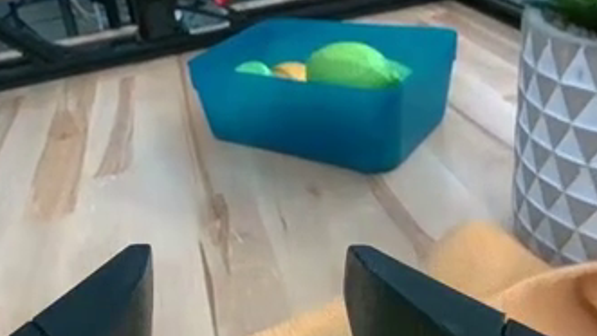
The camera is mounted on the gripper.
how far apart pixel x=379, y=123 and the tupperware at x=329, y=100 about 3.7 centimetres
Distance of the tupperware at x=329, y=100 from the lens? about 41.1 centimetres
Find the real distance, not the image one, between pixel x=154, y=317 and pixel x=587, y=84. about 23.7 centimetres
